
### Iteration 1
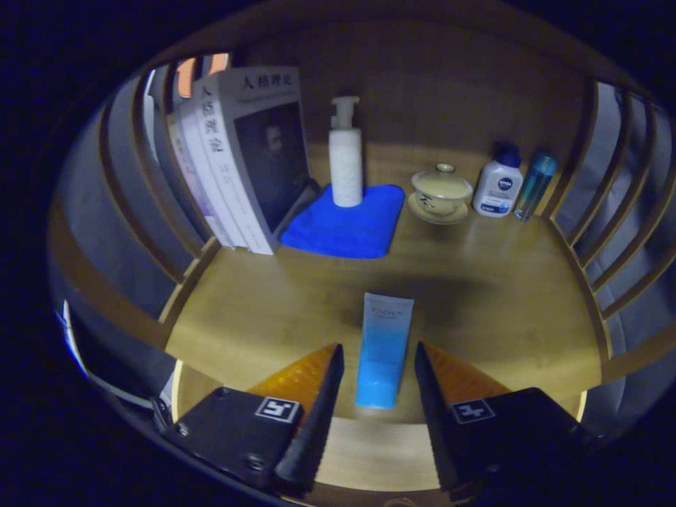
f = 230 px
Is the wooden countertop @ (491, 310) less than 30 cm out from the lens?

Yes.

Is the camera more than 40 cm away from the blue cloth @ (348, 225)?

No.

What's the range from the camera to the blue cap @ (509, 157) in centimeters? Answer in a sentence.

It's 20.9 cm away.


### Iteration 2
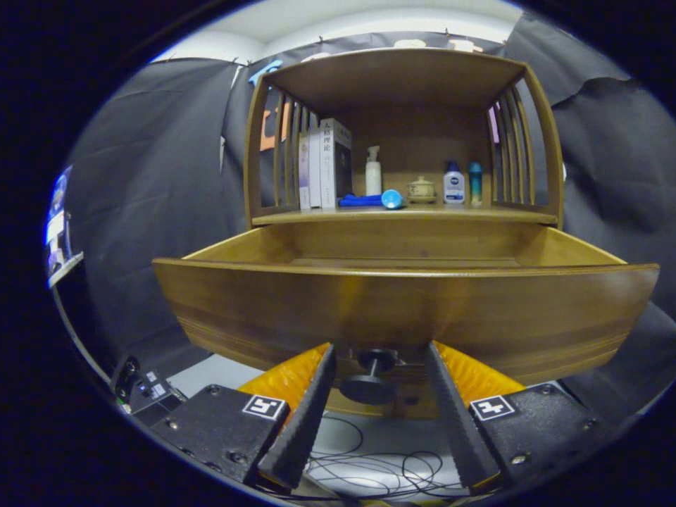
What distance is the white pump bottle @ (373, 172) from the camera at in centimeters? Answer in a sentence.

I'd estimate 59.6 cm.

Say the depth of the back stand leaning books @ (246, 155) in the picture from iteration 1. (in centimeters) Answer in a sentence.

It's about 20.0 cm away.

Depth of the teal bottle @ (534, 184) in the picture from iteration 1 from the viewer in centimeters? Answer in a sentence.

The camera is 23.0 cm from the teal bottle @ (534, 184) in the picture from iteration 1.


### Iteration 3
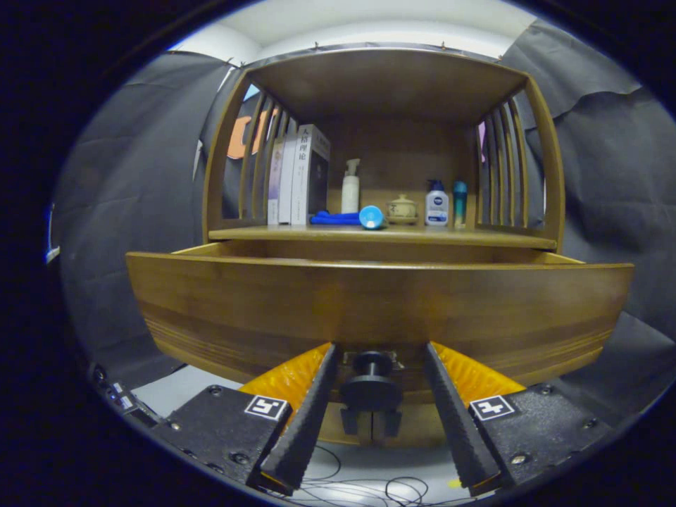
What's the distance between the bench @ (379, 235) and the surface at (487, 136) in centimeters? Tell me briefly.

Roughly 47.2 cm in a straight line.

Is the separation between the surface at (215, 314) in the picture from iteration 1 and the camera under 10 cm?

No.

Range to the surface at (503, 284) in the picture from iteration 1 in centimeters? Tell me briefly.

Looks like 20.4 cm.

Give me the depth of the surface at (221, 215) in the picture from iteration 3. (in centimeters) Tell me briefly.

34.3 cm.

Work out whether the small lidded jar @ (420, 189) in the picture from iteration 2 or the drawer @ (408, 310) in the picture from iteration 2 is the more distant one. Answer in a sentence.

I think the small lidded jar.

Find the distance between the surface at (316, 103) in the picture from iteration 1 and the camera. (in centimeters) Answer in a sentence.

The camera is 25.0 cm from the surface at (316, 103) in the picture from iteration 1.

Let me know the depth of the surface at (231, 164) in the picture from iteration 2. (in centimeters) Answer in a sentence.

The depth is 106.4 cm.

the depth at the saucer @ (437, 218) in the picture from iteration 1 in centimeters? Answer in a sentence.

I'd estimate 27.7 cm.

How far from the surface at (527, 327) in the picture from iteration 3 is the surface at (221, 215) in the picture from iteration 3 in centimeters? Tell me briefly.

Looks like 43.3 cm.

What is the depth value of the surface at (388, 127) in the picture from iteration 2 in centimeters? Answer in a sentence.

It's roughly 57.6 cm from the lens.

